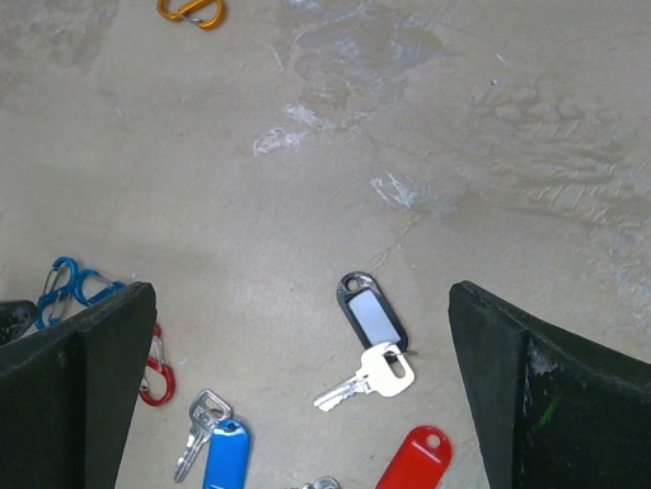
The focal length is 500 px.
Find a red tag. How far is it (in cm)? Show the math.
Pixel: (416, 469)
Endpoints: (390, 461), (434, 487)
Size in the image = √((434 − 390)² + (487 − 461)²) = 51 px
Physical size ≈ 2.2 cm
Distance from the camera = focal length × physical size / size in the image = 500 × 2.2 / 51 = 21.6 cm
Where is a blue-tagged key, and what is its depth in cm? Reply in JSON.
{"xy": [226, 465], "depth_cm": 26.1}
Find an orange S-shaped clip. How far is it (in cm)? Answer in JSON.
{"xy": [198, 0], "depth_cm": 31.5}
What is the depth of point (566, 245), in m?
0.225
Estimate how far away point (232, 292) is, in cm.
28.0
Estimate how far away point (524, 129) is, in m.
0.239
